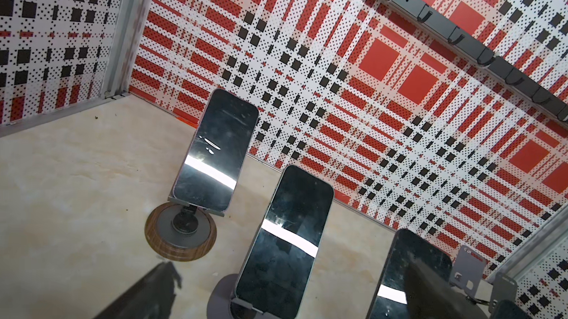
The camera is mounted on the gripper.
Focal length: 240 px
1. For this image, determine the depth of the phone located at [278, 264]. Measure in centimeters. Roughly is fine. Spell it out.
Twenty-six centimetres.
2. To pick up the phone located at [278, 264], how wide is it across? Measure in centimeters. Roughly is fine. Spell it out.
Seven centimetres.
